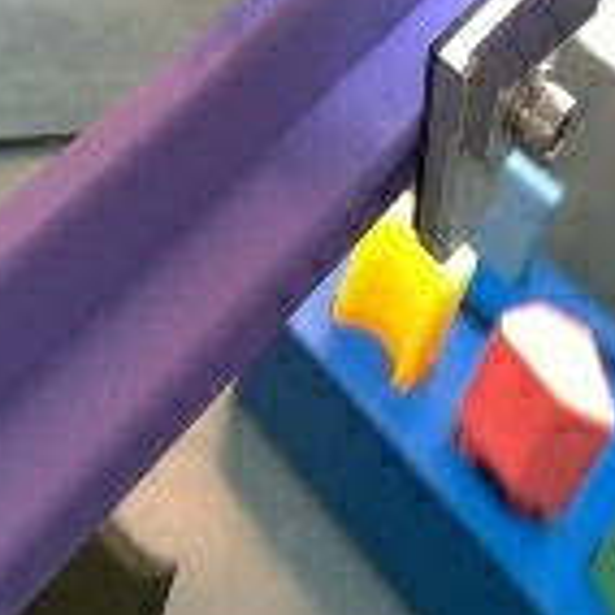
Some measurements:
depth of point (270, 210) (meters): 0.11
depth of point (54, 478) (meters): 0.10
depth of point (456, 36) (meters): 0.10
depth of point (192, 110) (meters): 0.11
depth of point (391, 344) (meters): 0.33
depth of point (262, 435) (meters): 0.34
